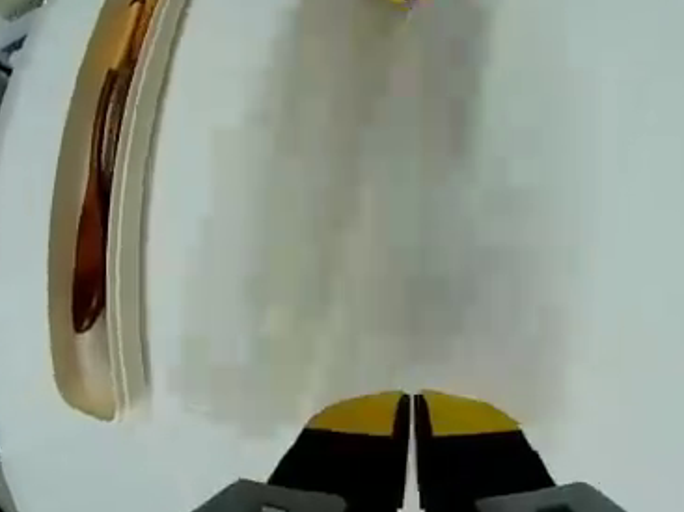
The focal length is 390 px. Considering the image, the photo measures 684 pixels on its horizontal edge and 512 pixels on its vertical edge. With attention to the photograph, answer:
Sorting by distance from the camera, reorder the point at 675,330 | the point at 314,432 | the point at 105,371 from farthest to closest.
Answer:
the point at 105,371
the point at 675,330
the point at 314,432

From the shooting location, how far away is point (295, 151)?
0.510 ft

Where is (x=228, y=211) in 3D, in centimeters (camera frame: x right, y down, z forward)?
(-4.8, -1.8, 16.0)

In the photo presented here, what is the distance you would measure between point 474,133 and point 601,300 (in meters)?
0.082

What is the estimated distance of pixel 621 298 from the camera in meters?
0.122

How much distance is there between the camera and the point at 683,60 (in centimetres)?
11.9

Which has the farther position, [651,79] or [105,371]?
[105,371]

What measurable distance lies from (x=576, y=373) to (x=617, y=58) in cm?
14.0

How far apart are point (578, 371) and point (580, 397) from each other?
1.1 cm

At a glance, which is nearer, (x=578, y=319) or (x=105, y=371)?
(x=578, y=319)

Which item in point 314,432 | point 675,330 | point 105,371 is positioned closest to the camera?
point 314,432

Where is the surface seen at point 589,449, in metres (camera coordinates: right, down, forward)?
(0.094, 0.082, 0.121)

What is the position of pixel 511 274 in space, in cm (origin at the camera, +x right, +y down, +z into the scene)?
(6.1, 0.8, 13.3)

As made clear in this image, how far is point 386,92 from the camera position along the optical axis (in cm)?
14.9

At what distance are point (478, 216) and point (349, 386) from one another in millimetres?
80

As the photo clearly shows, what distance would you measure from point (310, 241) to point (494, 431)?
0.096m

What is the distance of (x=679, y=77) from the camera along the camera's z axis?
119mm

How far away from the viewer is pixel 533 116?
0.135 m

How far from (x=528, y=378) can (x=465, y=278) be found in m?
0.046

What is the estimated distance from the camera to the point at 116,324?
6.25 inches

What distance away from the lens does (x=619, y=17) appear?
128 millimetres

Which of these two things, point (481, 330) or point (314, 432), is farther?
point (481, 330)

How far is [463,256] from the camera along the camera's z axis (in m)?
0.137
